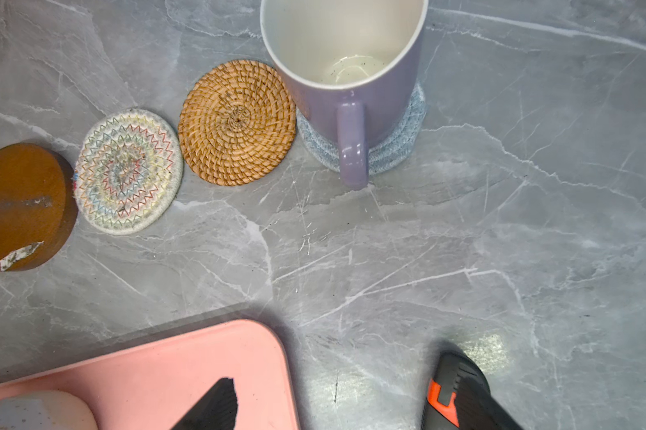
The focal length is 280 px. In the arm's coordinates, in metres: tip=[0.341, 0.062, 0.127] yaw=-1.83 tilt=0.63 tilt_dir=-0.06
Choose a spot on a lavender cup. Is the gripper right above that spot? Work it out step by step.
Lavender cup: pixel (349, 89)
Where the gripper would land: (369, 329)
Gap right in the picture ≈ -0.001 m
Gap up in the picture ≈ 0.121 m
Picture right, in the arm's axes = (cos(yaw), sin(yaw)) = (cos(-1.83), sin(-1.83)) = (-0.256, -0.967)
Picture up, in the arm's axes = (-sin(yaw), cos(yaw)) = (0.967, -0.256)
Move = gap right × picture right + gap up × picture up = -0.001 × (-0.256, -0.967) + 0.121 × (0.967, -0.256) = (0.117, -0.030) m
Target = tip + move = (0.341, 0.062) + (0.117, -0.030) = (0.458, 0.032) m
Length of the move = √(0.117² + (-0.030)²) = 0.121 m
Lined up (within 0.02 m)? 0.121 ≥ 0.02, so no
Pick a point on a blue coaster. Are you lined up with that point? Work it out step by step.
Blue coaster: pixel (395, 149)
Where the gripper would land: (369, 329)
Gap right in the picture ≈ 0.024 m
Gap up in the picture ≈ 0.129 m
Picture right, in the arm's axes = (cos(yaw), sin(yaw)) = (cos(-1.83), sin(-1.83)) = (-0.256, -0.967)
Picture up, in the arm's axes = (-sin(yaw), cos(yaw)) = (0.967, -0.256)
Move = gap right × picture right + gap up × picture up = 0.024 × (-0.256, -0.967) + 0.129 × (0.967, -0.256) = (0.119, -0.056) m
Target = tip + move = (0.341, 0.062) + (0.119, -0.056) = (0.460, 0.006) m
Length of the move = √(0.119² + (-0.056)²) = 0.132 m
Lined up (within 0.02 m)? 0.132 ≥ 0.02, so no
